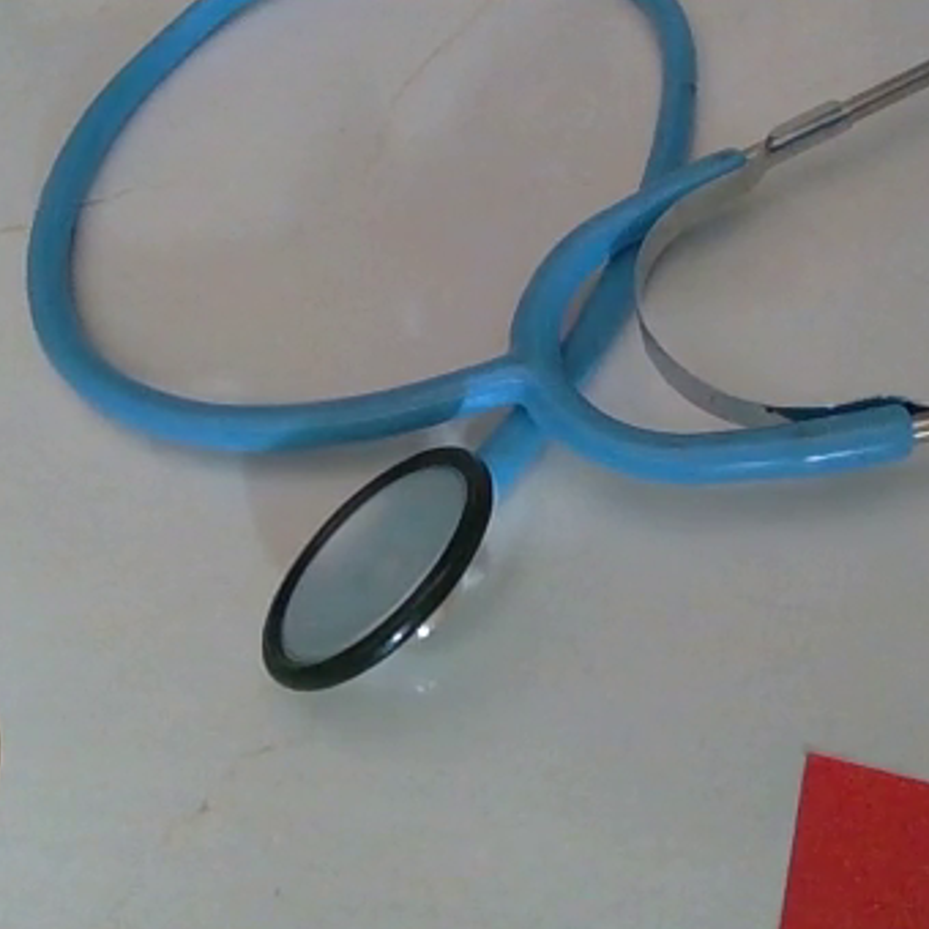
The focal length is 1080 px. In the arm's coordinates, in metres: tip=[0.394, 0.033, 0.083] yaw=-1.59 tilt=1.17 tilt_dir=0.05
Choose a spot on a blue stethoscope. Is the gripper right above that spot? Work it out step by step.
Blue stethoscope: pixel (383, 564)
Spot straight below the gripper: (599, 901)
Error right in the picture ≈ -0.033 m
Error up in the picture ≈ 0.050 m
Picture right, in the arm's axes = (cos(yaw), sin(yaw)) = (cos(-1.59), sin(-1.59)) = (-0.019, -1.000)
Picture up, in the arm's axes = (-sin(yaw), cos(yaw)) = (1.000, -0.019)
Move = error right * picture right + error up * picture up = -0.033 * (-0.019, -1.000) + 0.050 * (1.000, -0.019) = (0.051, 0.032) m
Goal = tip + move = (0.394, 0.033) + (0.051, 0.032) = (0.445, 0.065) m
Distance to move = sqrt(0.051^2 + 0.032^2) = 0.060 m
Lined up (within 0.02 m)? 0.060 >= 0.02, so no
